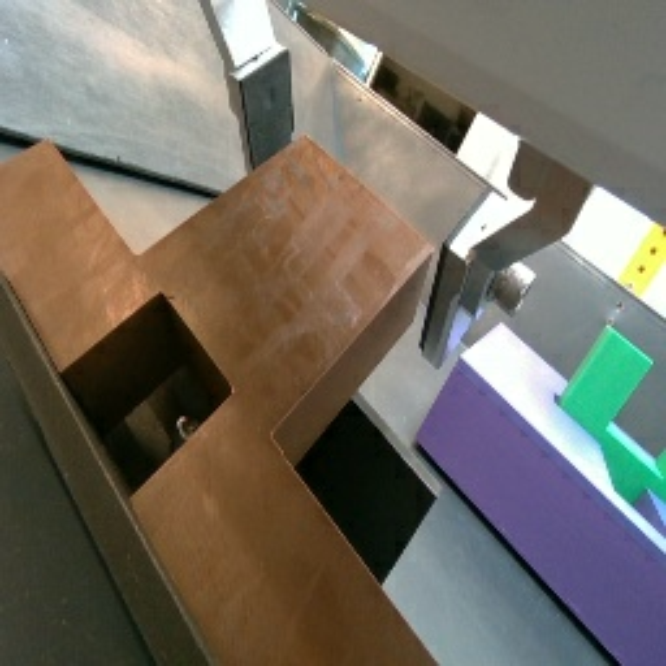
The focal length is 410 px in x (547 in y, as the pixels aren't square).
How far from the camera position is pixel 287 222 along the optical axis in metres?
0.13

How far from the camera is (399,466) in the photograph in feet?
0.43

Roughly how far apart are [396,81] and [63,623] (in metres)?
2.83

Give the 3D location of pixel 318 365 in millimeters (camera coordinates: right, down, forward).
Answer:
(-2, 7, 108)

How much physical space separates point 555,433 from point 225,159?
315mm

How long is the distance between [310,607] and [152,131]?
0.30m

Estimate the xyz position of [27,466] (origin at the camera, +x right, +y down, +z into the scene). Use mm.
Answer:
(-87, 29, 117)

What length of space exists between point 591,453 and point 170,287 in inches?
10.30

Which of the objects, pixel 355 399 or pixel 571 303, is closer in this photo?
pixel 355 399

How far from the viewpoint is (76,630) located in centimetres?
9.7

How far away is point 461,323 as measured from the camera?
4.76 inches

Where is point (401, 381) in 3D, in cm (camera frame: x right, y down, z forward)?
(6.2, 2.9, 32.8)

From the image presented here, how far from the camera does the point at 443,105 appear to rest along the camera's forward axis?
7.909ft

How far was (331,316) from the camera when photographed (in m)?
0.12

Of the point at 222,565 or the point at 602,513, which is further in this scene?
the point at 602,513

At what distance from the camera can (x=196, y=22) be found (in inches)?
14.51

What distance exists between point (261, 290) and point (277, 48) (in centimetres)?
6.8

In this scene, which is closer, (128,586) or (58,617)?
(128,586)

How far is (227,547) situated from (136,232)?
206 millimetres

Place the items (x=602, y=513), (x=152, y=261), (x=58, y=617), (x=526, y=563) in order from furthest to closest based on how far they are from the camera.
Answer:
(x=526, y=563) → (x=602, y=513) → (x=152, y=261) → (x=58, y=617)

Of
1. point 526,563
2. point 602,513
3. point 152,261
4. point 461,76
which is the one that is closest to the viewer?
point 461,76

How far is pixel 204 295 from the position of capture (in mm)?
116

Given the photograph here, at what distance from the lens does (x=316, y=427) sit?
0.400ft
